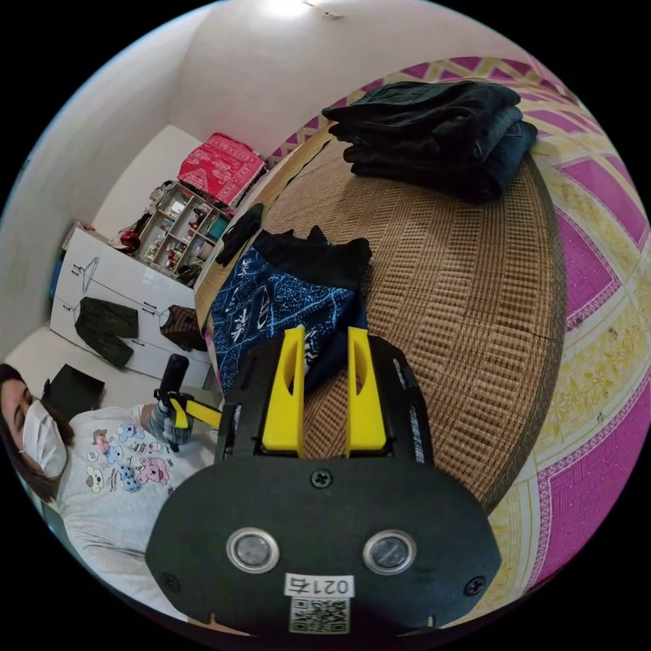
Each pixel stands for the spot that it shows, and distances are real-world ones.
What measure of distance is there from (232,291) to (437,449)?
57.7 centimetres

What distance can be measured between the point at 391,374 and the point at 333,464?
5.0 centimetres

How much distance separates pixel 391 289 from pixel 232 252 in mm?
779

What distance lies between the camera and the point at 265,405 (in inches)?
2.83

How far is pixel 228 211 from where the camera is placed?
211.2 centimetres

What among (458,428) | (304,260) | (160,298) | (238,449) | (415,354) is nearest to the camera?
(238,449)

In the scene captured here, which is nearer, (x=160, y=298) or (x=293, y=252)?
(x=293, y=252)

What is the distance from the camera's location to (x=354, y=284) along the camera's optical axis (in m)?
0.225

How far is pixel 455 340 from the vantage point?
0.145 m

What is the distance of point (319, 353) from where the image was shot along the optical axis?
22.0 cm

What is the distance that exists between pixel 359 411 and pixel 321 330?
0.155 metres

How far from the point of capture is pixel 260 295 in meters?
0.386

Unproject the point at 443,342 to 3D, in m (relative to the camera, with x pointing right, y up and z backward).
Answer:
(0.103, -0.010, -0.151)

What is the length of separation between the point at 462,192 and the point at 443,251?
96 mm

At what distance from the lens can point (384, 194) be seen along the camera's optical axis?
0.267 meters

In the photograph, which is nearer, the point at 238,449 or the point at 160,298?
the point at 238,449

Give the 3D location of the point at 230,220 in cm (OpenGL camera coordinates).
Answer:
(-136.8, 157.0, -226.5)

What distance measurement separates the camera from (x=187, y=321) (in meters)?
1.988

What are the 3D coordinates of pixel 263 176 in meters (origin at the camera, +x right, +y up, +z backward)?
(-0.869, 2.100, -2.038)

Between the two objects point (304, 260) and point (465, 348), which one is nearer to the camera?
point (465, 348)

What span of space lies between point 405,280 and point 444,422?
5.76 inches

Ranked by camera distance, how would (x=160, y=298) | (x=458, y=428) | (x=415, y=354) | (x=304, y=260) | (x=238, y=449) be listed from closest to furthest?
(x=238, y=449), (x=458, y=428), (x=415, y=354), (x=304, y=260), (x=160, y=298)

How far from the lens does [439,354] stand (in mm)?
151
